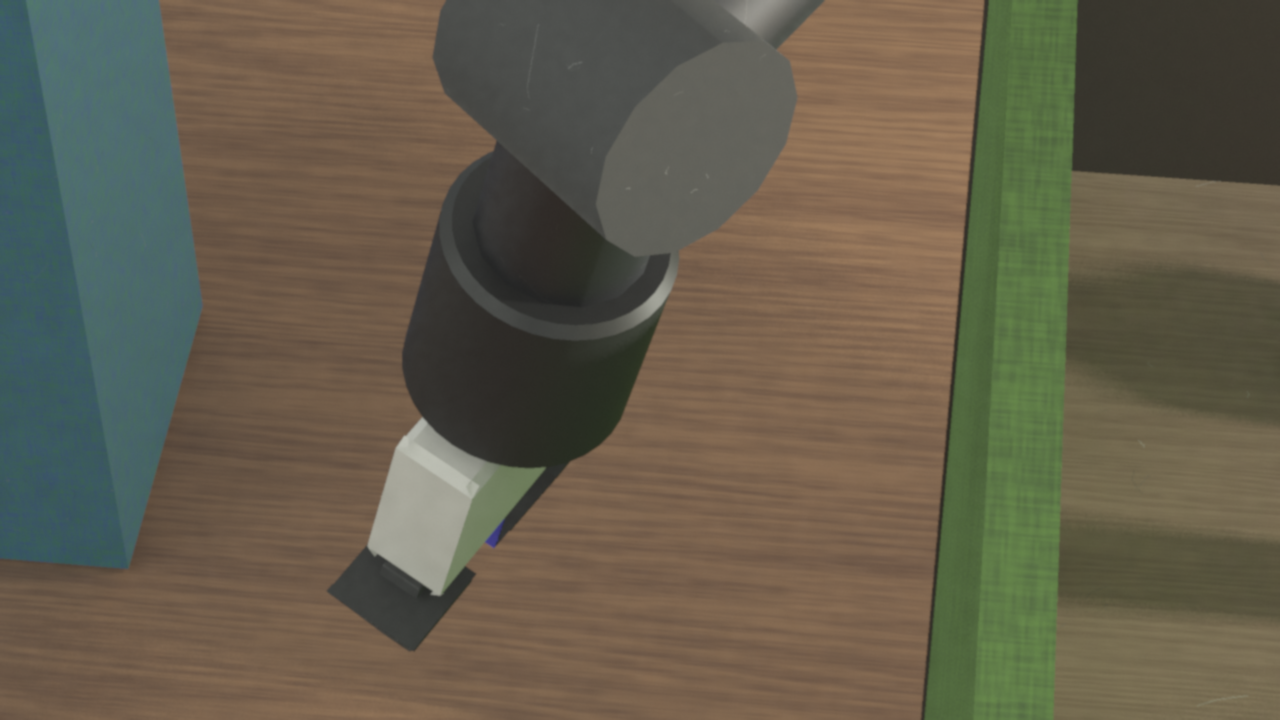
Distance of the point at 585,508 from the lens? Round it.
From the viewpoint of this photo, the point at 585,508 is 2.4 m away.
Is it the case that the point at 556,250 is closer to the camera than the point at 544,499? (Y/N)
Y
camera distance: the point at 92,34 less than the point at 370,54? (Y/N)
Y
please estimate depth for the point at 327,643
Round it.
The estimated depth of the point at 327,643 from the camera is 2.4 m.
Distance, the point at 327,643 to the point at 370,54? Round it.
Between the point at 327,643 and the point at 370,54, the distance is 0.6 m.
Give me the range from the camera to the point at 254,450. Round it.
From the look of it, the point at 254,450 is 2.5 m from the camera.
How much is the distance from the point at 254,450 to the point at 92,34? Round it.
The point at 92,34 lies at a distance from the point at 254,450 of about 0.4 m.
